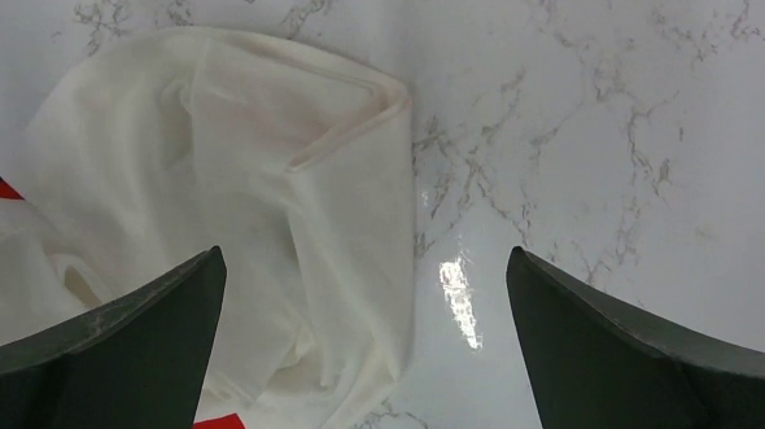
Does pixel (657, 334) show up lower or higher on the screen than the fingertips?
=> Pixel (657, 334) is lower in the frame.
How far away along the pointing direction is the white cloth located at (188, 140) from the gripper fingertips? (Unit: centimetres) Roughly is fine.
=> Approximately 12 cm.
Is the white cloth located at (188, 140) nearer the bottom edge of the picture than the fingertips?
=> No.
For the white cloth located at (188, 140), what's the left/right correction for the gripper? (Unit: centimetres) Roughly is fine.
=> From here, 10 cm left.
